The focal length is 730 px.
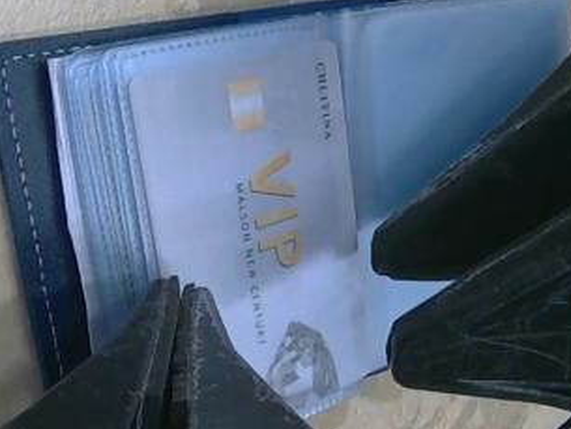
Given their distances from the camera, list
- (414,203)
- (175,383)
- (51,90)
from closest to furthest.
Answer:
(175,383)
(51,90)
(414,203)

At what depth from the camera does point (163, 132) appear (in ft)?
0.478

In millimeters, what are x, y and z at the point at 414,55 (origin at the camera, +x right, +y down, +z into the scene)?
(31, -39, 178)

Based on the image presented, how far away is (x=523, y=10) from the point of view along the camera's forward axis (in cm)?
18.9

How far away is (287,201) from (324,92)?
2.6cm

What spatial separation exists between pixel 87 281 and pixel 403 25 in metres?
0.094

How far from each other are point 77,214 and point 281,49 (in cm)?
5.7

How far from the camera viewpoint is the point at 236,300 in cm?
16.3

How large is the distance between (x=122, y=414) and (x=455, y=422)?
0.186m

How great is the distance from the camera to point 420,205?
0.164 m

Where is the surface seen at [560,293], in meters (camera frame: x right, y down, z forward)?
(0.046, 0.013, 0.127)

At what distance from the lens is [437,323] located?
134 mm

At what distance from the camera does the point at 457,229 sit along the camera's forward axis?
0.166 m

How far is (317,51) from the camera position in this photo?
166mm

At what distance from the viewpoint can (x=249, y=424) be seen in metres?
0.081

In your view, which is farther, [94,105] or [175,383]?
[94,105]

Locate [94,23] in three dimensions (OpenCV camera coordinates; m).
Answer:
(-0.039, -0.039, 0.145)

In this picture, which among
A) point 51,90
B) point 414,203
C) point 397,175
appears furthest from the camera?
point 397,175

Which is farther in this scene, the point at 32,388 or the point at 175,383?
the point at 32,388

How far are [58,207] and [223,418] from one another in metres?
0.075

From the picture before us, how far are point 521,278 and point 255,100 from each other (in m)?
0.066

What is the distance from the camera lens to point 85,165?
0.458ft

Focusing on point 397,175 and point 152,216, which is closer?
point 152,216
